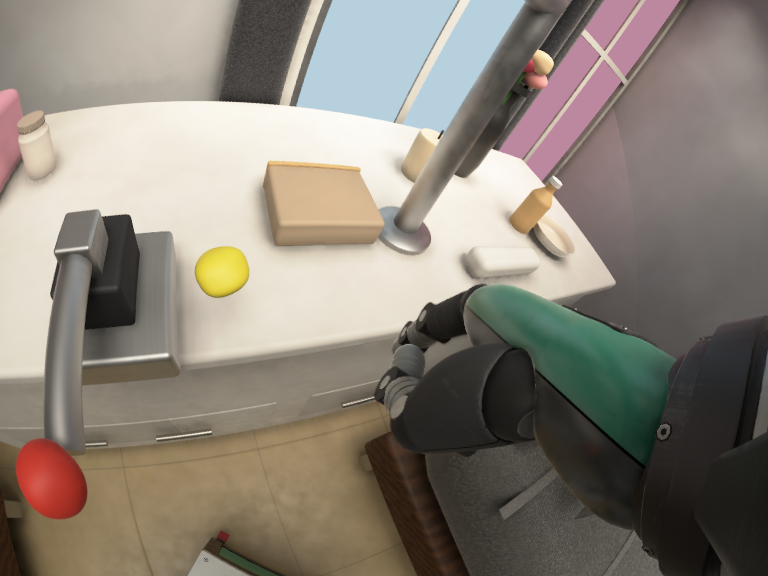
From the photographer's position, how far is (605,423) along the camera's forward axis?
5.5 cm

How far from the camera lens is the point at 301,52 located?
2.249ft

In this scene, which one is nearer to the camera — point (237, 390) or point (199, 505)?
point (237, 390)

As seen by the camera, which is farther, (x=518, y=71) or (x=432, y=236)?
(x=432, y=236)

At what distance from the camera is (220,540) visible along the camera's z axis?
676mm

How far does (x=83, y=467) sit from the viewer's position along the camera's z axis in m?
0.618

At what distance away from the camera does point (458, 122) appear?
1.381 ft

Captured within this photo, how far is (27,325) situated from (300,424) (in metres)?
0.962

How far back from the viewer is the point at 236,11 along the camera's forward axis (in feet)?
1.687

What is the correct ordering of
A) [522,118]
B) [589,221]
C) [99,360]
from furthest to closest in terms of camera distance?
[589,221], [522,118], [99,360]

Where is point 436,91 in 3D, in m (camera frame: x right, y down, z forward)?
(0.179, -0.669, 0.948)

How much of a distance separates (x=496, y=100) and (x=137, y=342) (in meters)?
0.531

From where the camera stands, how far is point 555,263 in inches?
32.37

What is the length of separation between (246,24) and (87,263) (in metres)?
0.701

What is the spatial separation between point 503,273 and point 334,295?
0.364 m

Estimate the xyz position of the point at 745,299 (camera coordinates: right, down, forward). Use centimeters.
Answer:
(154.8, 4.9, 74.6)

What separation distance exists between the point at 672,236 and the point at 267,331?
1652mm

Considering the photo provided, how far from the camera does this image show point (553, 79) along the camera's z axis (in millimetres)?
1004

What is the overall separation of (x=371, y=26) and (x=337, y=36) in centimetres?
10.0

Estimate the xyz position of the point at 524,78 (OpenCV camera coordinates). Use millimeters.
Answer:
(347, -518, 627)

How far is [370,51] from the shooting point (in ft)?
2.483

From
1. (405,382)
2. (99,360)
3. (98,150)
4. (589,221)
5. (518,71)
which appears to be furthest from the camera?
(589,221)

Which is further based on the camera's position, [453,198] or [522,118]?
[522,118]
